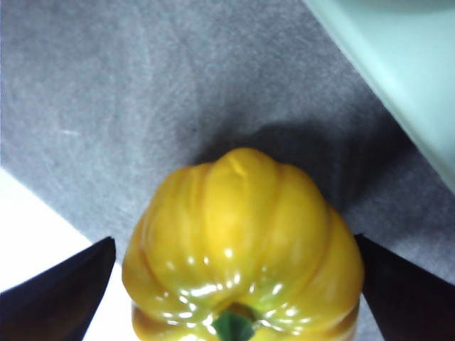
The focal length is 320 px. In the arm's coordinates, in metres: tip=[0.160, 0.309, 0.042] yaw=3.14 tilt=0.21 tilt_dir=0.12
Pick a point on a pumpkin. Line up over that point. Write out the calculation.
Pumpkin: at (242, 241)
Spot straight below the gripper: (235, 246)
Offset right in the image: about 0.008 m
Offset up in the image: about 0.024 m
Image right, in the arm's axes = (cos(yaw), sin(yaw)) = (cos(3.14), sin(3.14)) = (-1.000, 0.002)
Image up, in the arm's axes = (-sin(yaw), cos(yaw)) = (-0.002, -1.000)
Move = offset right * image right + offset up * image up = 0.008 * (-1.000, 0.002) + 0.024 * (-0.002, -1.000) = (-0.008, -0.024) m
Target = tip + move = (0.160, 0.309) + (-0.008, -0.024) = (0.152, 0.285) m
Length of the move = sqrt((-0.008)^2 + (-0.024)^2) = 0.025 m
Lined up before moving (within 0.02 m)? 0.025 >= 0.02, so no
